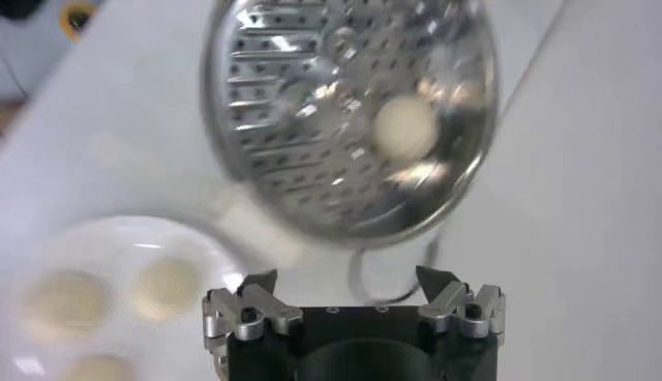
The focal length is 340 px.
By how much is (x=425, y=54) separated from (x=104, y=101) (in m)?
0.387

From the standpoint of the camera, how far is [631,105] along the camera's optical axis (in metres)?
0.775

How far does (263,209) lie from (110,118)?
269mm

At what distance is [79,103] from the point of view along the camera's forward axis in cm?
40.5

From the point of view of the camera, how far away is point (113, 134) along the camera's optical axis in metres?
0.421

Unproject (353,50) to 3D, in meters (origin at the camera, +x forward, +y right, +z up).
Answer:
(0.368, 0.021, 0.159)

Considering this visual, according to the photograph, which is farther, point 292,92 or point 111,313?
point 111,313

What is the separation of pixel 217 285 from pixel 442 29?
1.396 feet

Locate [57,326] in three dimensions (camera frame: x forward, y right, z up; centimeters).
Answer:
(41.4, -33.9, -15.9)

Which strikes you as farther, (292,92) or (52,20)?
(52,20)

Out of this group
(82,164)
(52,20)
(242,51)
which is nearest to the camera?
(242,51)

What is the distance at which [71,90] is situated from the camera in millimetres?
401

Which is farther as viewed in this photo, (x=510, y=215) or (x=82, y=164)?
(x=510, y=215)

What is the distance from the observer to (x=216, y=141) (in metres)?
0.316

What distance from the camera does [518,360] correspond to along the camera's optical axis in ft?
2.376

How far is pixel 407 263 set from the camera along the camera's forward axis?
1.969 ft

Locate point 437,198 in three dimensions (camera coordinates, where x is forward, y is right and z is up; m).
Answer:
(0.365, 0.111, -0.001)

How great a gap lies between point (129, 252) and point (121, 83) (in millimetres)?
211

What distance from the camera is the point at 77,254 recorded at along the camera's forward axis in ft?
1.337

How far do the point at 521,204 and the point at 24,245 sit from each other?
80.0 centimetres

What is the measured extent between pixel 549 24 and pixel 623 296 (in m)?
0.682

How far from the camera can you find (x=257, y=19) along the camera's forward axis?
0.328m

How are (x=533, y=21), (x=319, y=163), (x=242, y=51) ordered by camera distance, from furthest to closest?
1. (x=533, y=21)
2. (x=319, y=163)
3. (x=242, y=51)
